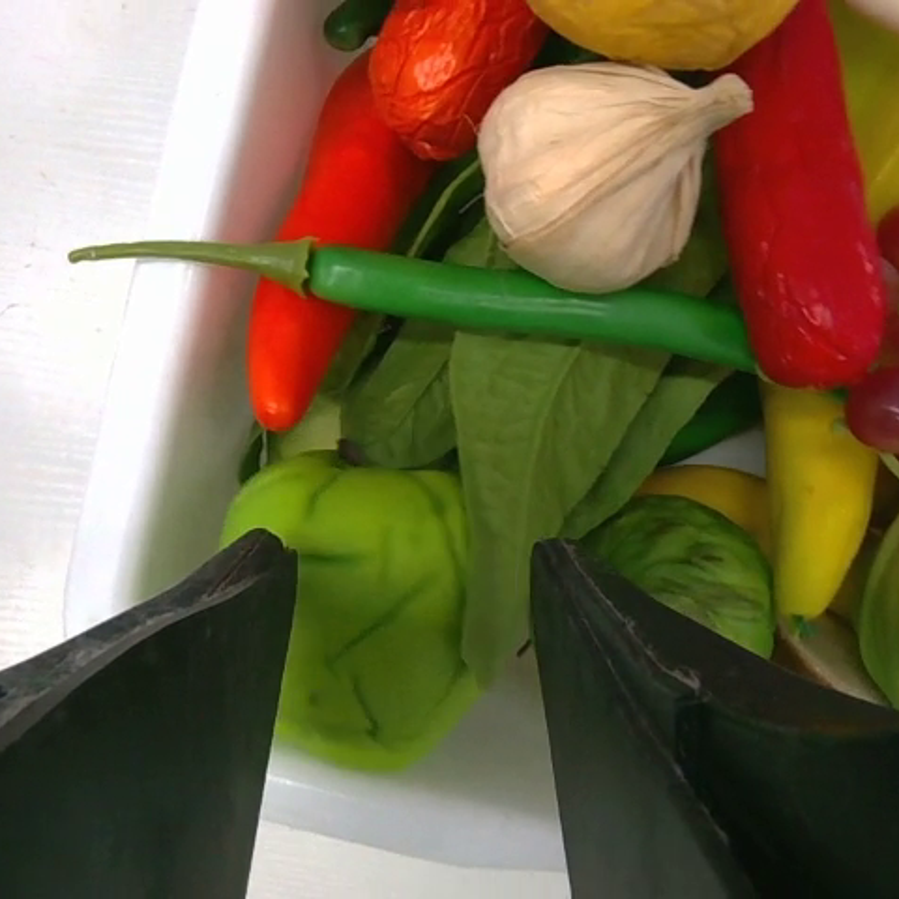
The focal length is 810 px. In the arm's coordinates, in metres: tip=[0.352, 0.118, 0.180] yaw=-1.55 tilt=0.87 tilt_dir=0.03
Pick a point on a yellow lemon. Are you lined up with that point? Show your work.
Yellow lemon: pixel (630, 36)
Spot straight below the gripper: (410, 539)
Error right in the image ~ 0.041 m
Error up in the image ~ 0.095 m
Image right, in the arm's axes = (cos(yaw), sin(yaw)) = (cos(-1.55), sin(-1.55)) = (0.021, -1.000)
Image up, in the arm's axes = (-sin(yaw), cos(yaw)) = (1.000, 0.021)
Move = error right * image right + error up * image up = 0.041 * (0.021, -1.000) + 0.095 * (1.000, 0.021) = (0.096, -0.039) m
Target = tip + move = (0.352, 0.118) + (0.096, -0.039) = (0.448, 0.079) m
Distance to move = sqrt(0.096**2 + (-0.039)**2) = 0.104 m
Lined up (within 0.02 m)? 0.104 >= 0.02, so no
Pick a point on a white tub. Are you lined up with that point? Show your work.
White tub: pixel (459, 813)
Spot straight below the gripper: (410, 539)
Error right in the image ~ 0.012 m
Error up in the image ~ -0.063 m
Image right, in the arm's axes = (cos(yaw), sin(yaw)) = (cos(-1.55), sin(-1.55)) = (0.021, -1.000)
Image up, in the arm's axes = (-sin(yaw), cos(yaw)) = (1.000, 0.021)
Move = error right * image right + error up * image up = 0.012 * (0.021, -1.000) + (-0.063) * (1.000, 0.021) = (-0.063, -0.013) m
Target = tip + move = (0.352, 0.118) + (-0.063, -0.013) = (0.289, 0.105) m
Distance to move = sqrt((-0.063)**2 + (-0.013)**2) = 0.064 m
Lined up (within 0.02 m)? 0.064 >= 0.02, so no
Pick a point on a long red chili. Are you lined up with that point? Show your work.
Long red chili: pixel (795, 220)
Spot straight below the gripper: (410, 539)
Error right in the image ~ 0.081 m
Error up in the image ~ 0.067 m
Image right, in the arm's axes = (cos(yaw), sin(yaw)) = (cos(-1.55), sin(-1.55)) = (0.021, -1.000)
Image up, in the arm's axes = (-sin(yaw), cos(yaw)) = (1.000, 0.021)
Move = error right * image right + error up * image up = 0.081 * (0.021, -1.000) + 0.067 * (1.000, 0.021) = (0.069, -0.080) m
Target = tip + move = (0.352, 0.118) + (0.069, -0.080) = (0.421, 0.038) m
Distance to move = sqrt(0.069**2 + (-0.080)**2) = 0.106 m
Lined up (within 0.02 m)? 0.106 >= 0.02, so no
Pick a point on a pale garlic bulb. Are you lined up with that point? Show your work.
Pale garlic bulb: pixel (596, 130)
Spot straight below the gripper: (410, 539)
Error right in the image ~ 0.035 m
Error up in the image ~ 0.077 m
Image right, in the arm's axes = (cos(yaw), sin(yaw)) = (cos(-1.55), sin(-1.55)) = (0.021, -1.000)
Image up, in the arm's axes = (-sin(yaw), cos(yaw)) = (1.000, 0.021)
Move = error right * image right + error up * image up = 0.035 * (0.021, -1.000) + 0.077 * (1.000, 0.021) = (0.078, -0.033) m
Target = tip + move = (0.352, 0.118) + (0.078, -0.033) = (0.430, 0.085) m
Distance to move = sqrt(0.078**2 + (-0.033)**2) = 0.085 m
Lined up (within 0.02 m)? 0.085 >= 0.02, so no
